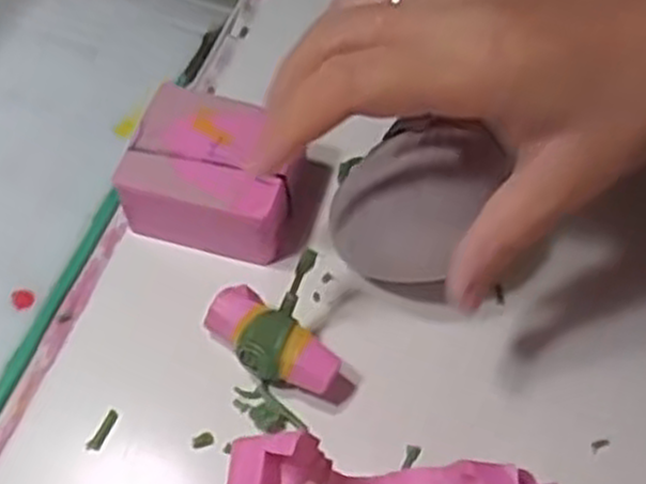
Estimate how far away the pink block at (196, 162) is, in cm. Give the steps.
Edge pixels: (117, 165), (291, 211)
True size ≈ 7.7 cm
Size in pixels = √((291 - 117)² + (211 - 165)²) = 180 px
Focal length ≈ 840 px
Depth = focal length · true size / size in pixels = 840 · 7.7 / 180 = 35.9 cm
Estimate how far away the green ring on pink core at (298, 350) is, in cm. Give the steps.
Edge pixels: (212, 300), (334, 381)
True size ≈ 5.8 cm
Size in pixels = √((334 - 212)² + (381 - 300)²) = 146 px
Depth = focal length · true size / size in pixels = 840 · 5.8 / 146 = 33.4 cm
